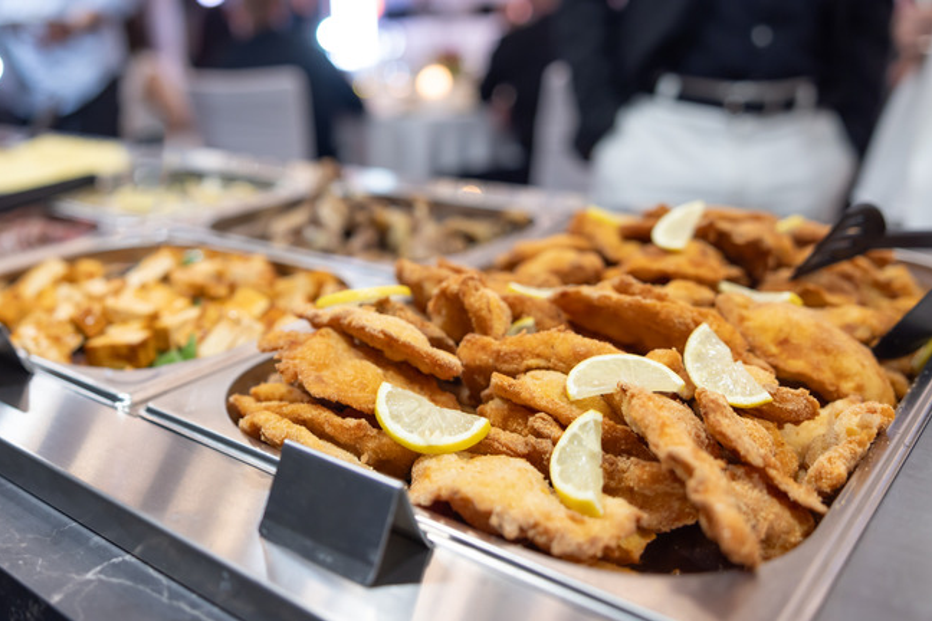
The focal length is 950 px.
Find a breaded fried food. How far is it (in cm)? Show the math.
Position in the image: (519, 503)
Endpoints: (413, 472), (634, 532)
Apparent size = sqrt((634 - 413)^2 + (532 - 472)^2) = 229 px
True size ≈ 11.6 cm
Depth = focal length * true size / apparent size = 950 * 11.6 / 229 = 48.1 cm
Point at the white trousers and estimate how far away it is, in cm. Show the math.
Position in the image: (724, 160)
Endpoints: (594, 154), (853, 163)
Apparent size = sqrt((853 - 594)^2 + (163 - 154)^2) = 259 px
True size ≈ 38.7 cm
Depth = focal length * true size / apparent size = 950 * 38.7 / 259 = 141.9 cm
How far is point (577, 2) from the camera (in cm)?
142.8
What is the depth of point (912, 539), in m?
0.460
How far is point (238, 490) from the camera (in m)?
0.523
